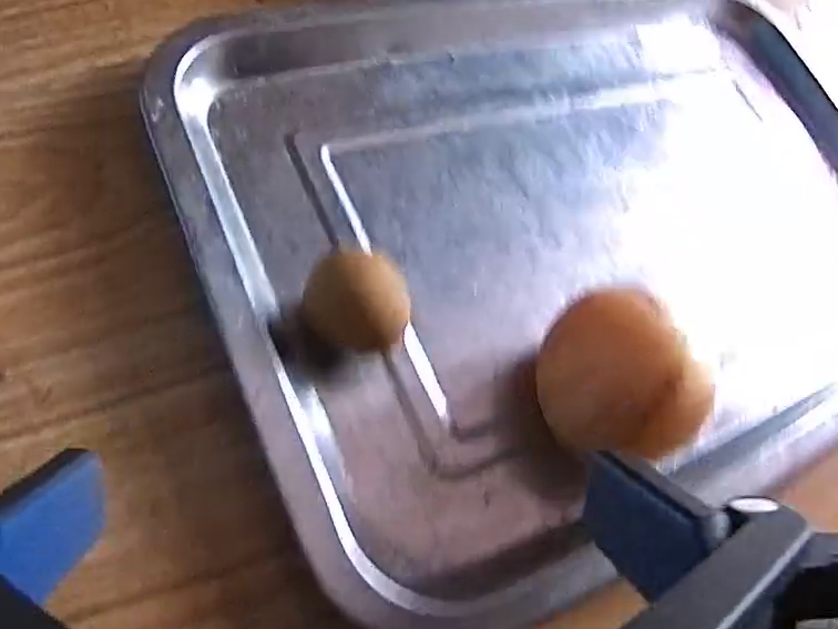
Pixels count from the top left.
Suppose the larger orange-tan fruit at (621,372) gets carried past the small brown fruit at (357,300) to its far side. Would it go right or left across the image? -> left
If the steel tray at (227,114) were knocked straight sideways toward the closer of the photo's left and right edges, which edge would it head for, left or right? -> left
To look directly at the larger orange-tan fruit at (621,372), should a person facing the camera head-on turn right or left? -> left
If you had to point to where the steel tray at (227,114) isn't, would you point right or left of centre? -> right
